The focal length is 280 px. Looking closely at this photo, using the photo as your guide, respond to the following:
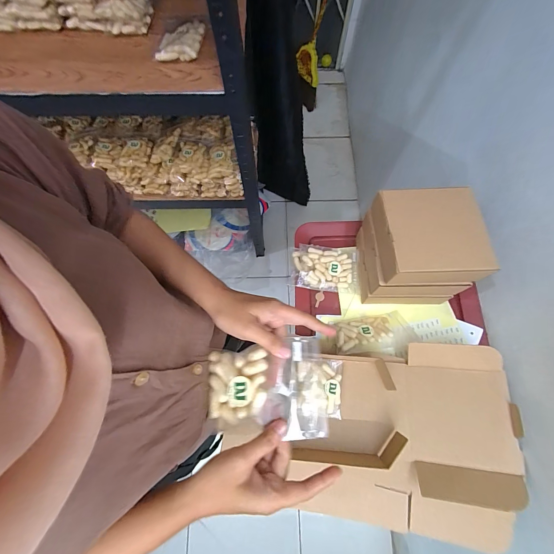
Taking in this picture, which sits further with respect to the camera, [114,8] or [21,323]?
[114,8]

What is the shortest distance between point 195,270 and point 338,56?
6.963 ft

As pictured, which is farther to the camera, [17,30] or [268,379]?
[17,30]

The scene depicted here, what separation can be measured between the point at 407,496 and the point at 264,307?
421 mm

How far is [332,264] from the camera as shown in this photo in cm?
59.2

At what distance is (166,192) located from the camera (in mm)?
872

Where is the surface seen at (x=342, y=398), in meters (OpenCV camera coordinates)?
(0.119, 0.221, 0.506)

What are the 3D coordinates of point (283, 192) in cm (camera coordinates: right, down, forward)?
(3.1, -44.0, 144.3)

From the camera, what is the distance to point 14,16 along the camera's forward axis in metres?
0.56

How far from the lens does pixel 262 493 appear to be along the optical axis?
9.51 inches

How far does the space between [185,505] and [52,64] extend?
79.5 centimetres

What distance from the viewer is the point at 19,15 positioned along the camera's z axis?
1.830ft

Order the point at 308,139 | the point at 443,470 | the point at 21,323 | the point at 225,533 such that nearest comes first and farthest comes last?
the point at 21,323, the point at 443,470, the point at 225,533, the point at 308,139

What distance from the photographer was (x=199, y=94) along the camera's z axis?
0.54 metres

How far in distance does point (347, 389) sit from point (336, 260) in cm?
25.8

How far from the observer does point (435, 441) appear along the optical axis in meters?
0.47

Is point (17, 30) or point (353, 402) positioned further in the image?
point (17, 30)

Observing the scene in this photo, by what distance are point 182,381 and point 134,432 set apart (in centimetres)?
6.7

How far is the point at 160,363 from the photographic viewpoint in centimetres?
24.5

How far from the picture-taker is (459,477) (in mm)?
432

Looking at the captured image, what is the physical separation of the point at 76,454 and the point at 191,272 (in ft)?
0.69

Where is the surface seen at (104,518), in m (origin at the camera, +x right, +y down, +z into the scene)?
(-0.122, 0.171, 0.196)

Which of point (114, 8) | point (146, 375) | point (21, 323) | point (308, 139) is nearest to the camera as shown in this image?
point (21, 323)
